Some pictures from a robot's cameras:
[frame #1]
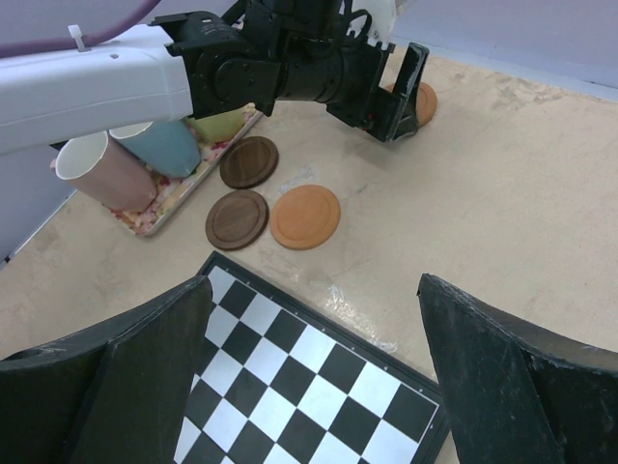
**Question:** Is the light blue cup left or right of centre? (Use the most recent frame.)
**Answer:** Left.

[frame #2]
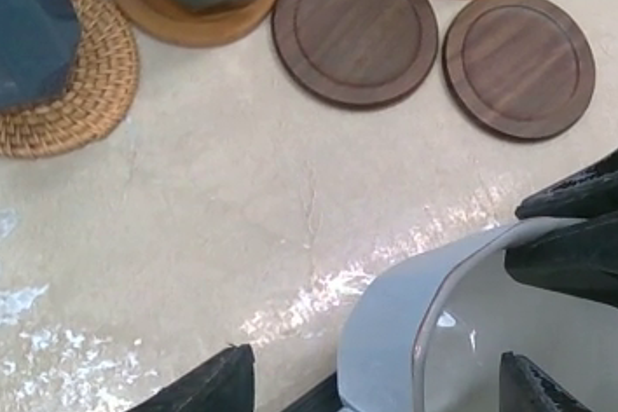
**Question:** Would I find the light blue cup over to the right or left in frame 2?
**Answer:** Right.

